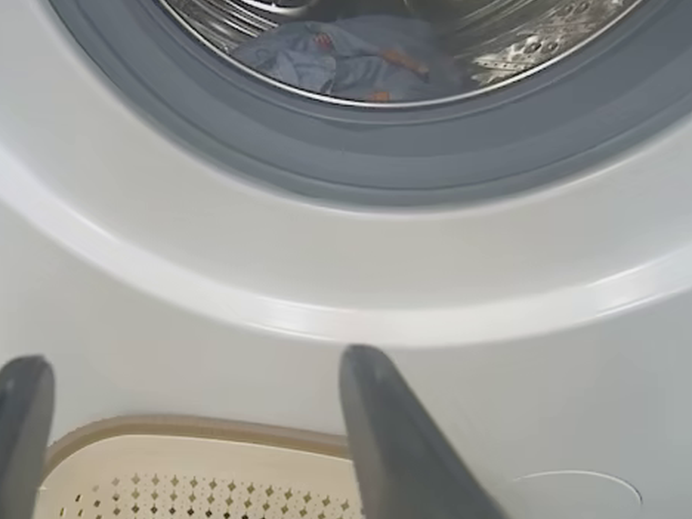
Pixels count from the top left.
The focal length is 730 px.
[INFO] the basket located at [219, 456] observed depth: 17.5 inches.
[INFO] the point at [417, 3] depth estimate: 24.3 inches.
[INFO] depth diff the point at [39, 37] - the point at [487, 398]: -5.6 inches.
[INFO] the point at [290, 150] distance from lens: 13.4 inches.
